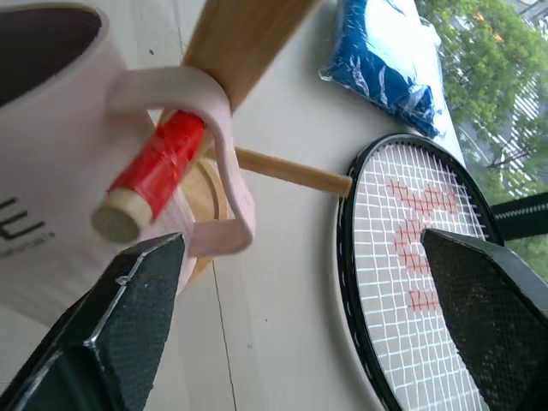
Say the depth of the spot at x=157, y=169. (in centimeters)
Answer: 9 centimeters
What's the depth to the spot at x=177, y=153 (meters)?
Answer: 0.10 meters
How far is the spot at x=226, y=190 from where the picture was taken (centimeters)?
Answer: 12 centimeters
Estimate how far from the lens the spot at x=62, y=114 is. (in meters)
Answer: 0.09 meters
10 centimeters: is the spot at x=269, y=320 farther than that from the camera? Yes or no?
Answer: Yes
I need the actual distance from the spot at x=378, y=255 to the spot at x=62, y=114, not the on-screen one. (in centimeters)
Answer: 26 centimeters
